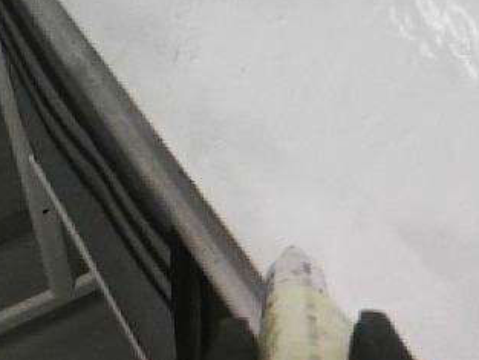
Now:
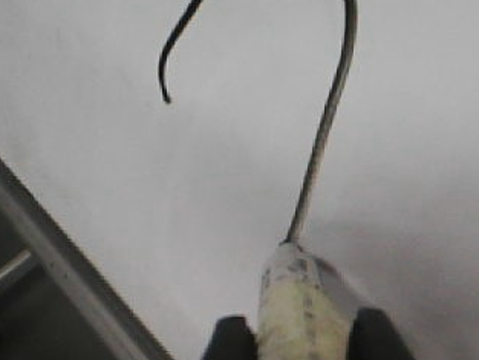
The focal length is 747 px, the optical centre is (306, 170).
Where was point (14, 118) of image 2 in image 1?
[203, 119]
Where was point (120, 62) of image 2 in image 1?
[344, 83]
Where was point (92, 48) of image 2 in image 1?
[318, 69]
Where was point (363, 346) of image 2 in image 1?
on the gripper
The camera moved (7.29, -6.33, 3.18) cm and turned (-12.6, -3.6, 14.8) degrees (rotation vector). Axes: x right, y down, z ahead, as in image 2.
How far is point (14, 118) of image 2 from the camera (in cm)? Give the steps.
Match in image 1: (203, 119)
Lens distortion: small
With the camera's turn undone = (203, 119) rotated by (12.6, 3.6, -14.8) degrees = (216, -25)
Shift in x = 216 - 14 = 202 px
Pixels from centre = 216 - 306 = -90 px
Depth = (focal length * move right - pixels from centre * move ahead) / shift = (747 * 7.29 - (-90) * 3.18) / 202 = (5445.63 - (-286.2)) / 202 = 5731.83 / 202 = 28.4 cm
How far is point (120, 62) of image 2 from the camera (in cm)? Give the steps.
Match in image 1: (344, 83)
Lens distortion: small
With the camera's turn undone = (344, 83) rotated by (12.6, 3.6, -14.8) degrees = (347, -103)
Shift in x = 347 - 120 = 227 px
Pixels from centre = 347 - 306 = 41 px
Depth = (focal length * move right - pixels from centre * move ahead) / shift = (747 * 7.29 - 41 * 3.18) / 227 = (5445.63 - 130.38) / 227 = 5315.25 / 227 = 23.4 cm
